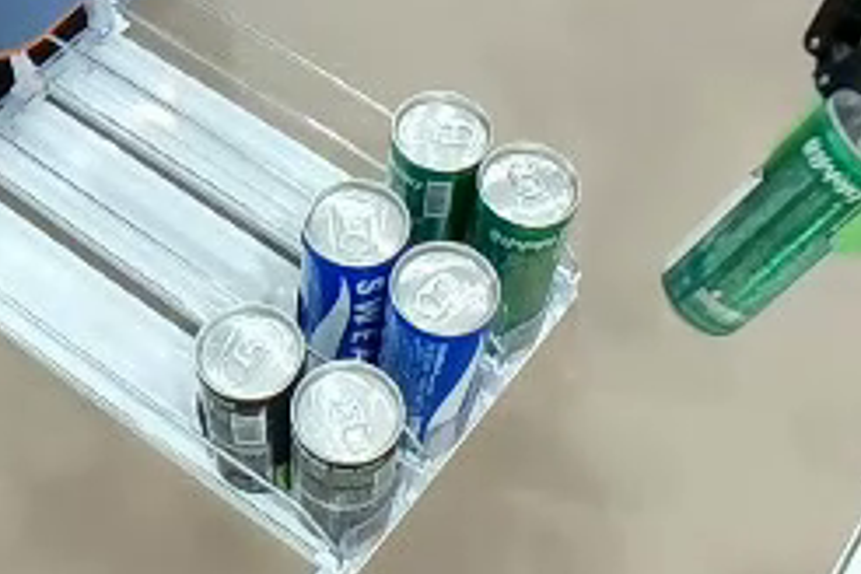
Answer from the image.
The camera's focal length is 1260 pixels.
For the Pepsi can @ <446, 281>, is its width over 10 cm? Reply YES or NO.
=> NO.
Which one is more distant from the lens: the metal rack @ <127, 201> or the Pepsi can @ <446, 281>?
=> Of the metal rack @ <127, 201> and the Pepsi can @ <446, 281>, the more remote from the camera is the metal rack.
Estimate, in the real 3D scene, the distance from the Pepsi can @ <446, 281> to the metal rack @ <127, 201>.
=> The distance separating the Pepsi can @ <446, 281> and the metal rack @ <127, 201> is roughly 0.262 m.
